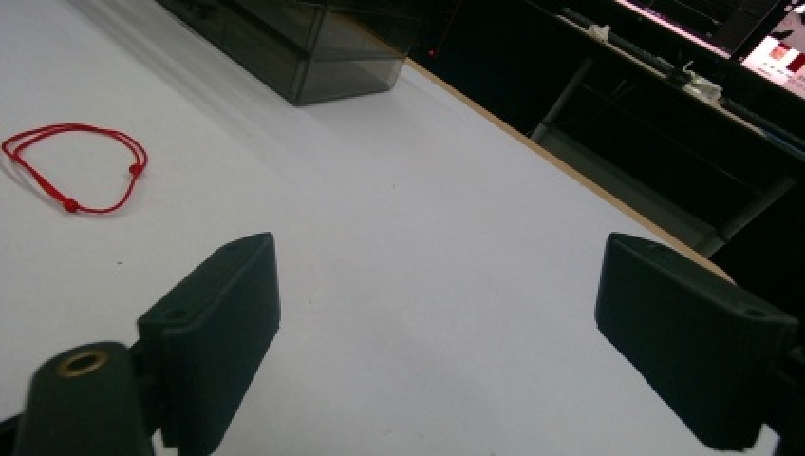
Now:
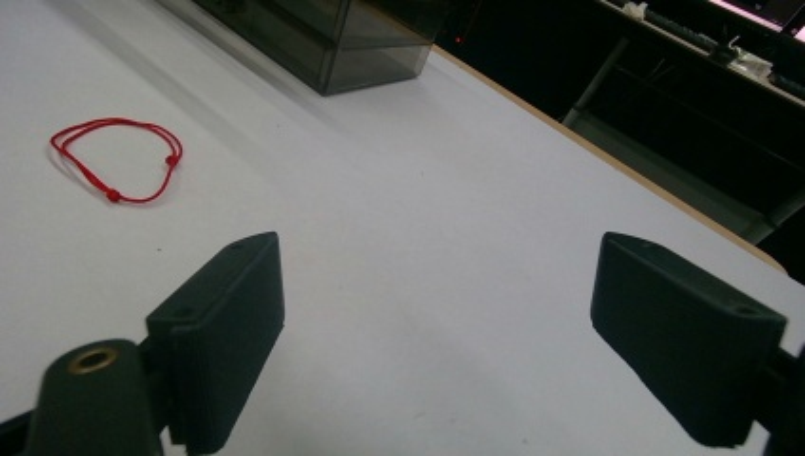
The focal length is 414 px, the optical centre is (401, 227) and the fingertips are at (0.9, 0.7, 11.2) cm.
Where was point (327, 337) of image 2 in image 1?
[296, 352]
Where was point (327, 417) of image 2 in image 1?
[295, 435]
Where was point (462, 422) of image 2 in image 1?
[431, 438]
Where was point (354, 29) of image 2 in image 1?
[327, 40]
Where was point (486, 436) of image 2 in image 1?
[456, 450]
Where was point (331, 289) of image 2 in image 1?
[301, 303]
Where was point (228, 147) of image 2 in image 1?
[196, 156]
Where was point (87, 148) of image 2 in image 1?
[42, 154]
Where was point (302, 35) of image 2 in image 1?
[275, 44]
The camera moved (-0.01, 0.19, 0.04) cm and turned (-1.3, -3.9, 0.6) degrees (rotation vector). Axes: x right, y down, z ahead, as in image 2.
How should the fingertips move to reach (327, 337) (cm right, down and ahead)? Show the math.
Same point in image 1: (296, 352)
Lens distortion: small
Without the rotation = (296, 352) rotated by (1.3, 3.9, -0.6) degrees = (327, 341)
Parallax in y = 341 - 337 = 4 px, too small to triangulate
Depth ≈ 15.7 cm
Right of the camera = (x - centre x) * depth / focal length = (327 - 401) * 15.7 / 414 = -2.8 cm
Down from the camera = (y - centre y) * depth / focal length = (337 - 227) * 15.7 / 414 = 4.2 cm
Offset = (right, down, depth) - fingertips = (-2.8, 4.2, 15.7) - (0.9, 0.7, 11.2) = (-3.7, 3.5, 4.5) cm
Is that point where the fingertips would close? no
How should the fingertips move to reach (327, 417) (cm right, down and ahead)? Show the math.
Same point in image 1: (295, 435)
Lens distortion: small
Without the rotation = (295, 435) rotated by (1.3, 3.9, -0.6) degrees = (328, 421)
Parallax in y = 421 - 417 = 4 px, too small to triangulate
Depth ≈ 13.5 cm
Right of the camera = (x - centre x) * depth / focal length = (327 - 401) * 13.5 / 414 = -2.4 cm
Down from the camera = (y - centre y) * depth / focal length = (417 - 227) * 13.5 / 414 = 6.2 cm
Offset = (right, down, depth) - fingertips = (-2.4, 6.2, 13.5) - (0.9, 0.7, 11.2) = (-3.3, 5.5, 2.3) cm
Is that point where the fingertips would close? no
